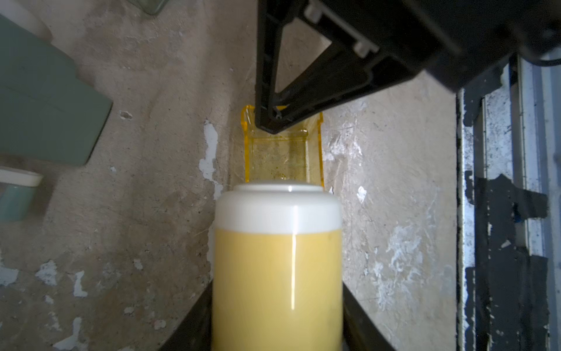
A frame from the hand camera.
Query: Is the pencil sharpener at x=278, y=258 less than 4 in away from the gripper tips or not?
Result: Yes
